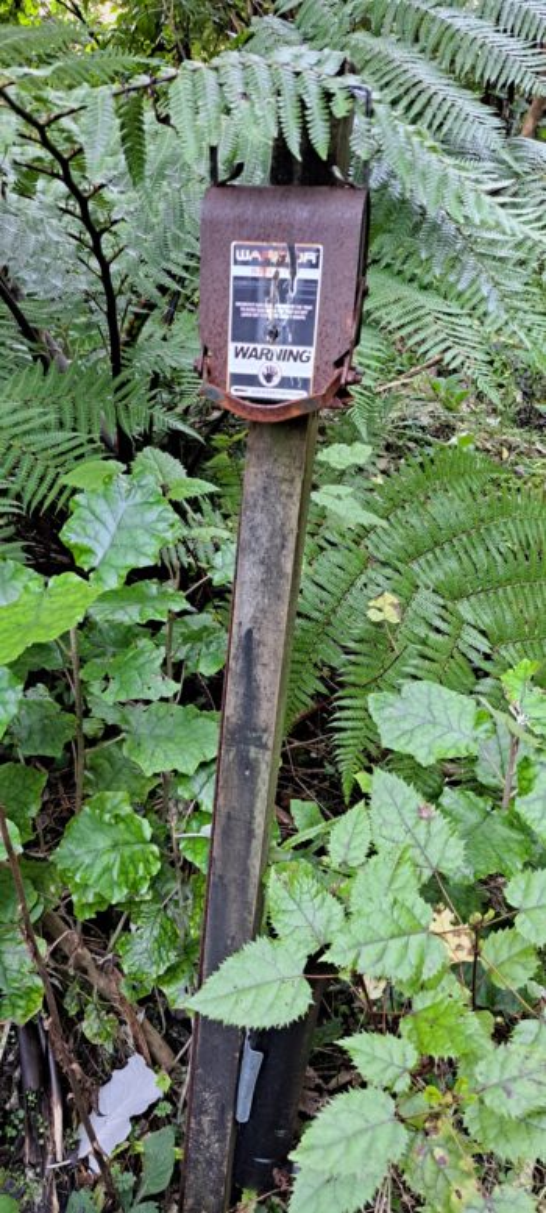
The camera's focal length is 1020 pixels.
Operator: the small warning sticker at pixel column 273, row 319, width
Round it. Tell me briefly.
Robot: Somewhere near 3in.
Operator: 3in wide hole, the rusted metal housing at pixel column 329, row 305 pass or not
Write 1 for yes and 0 for no.
Robot: 0
Operator: The length of the rusted metal housing at pixel column 329, row 305 is what? Round it. Tell me briefly.
Robot: Looks like 9in.
Operator: Any idea how wide the broad green leaf at pixel column 256, row 987 is? Round it. Answer in a sentence.
Robot: My estimate is 4in.
Operator: how long is the small warning sticker at pixel column 273, row 319
Round it. Tell me briefly.
Robot: Approximately 6in.
